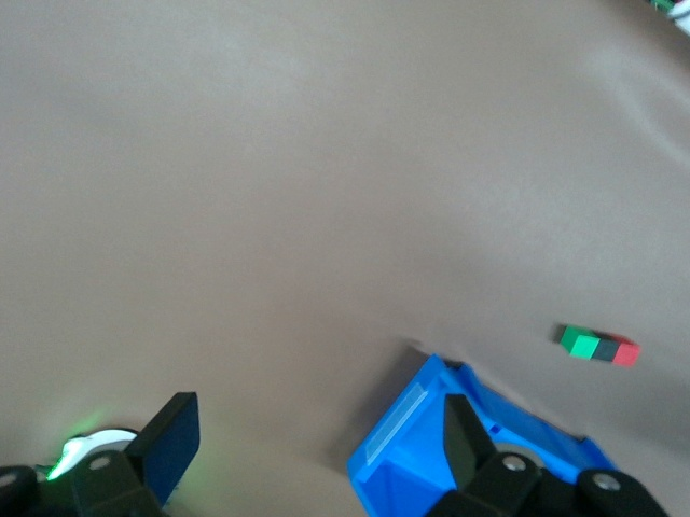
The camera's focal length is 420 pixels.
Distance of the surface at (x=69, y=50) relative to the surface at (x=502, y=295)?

676 millimetres

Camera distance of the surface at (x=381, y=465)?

672 millimetres

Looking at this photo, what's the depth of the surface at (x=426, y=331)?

633 millimetres

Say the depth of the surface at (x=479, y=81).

542 millimetres

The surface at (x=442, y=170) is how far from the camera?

573 millimetres

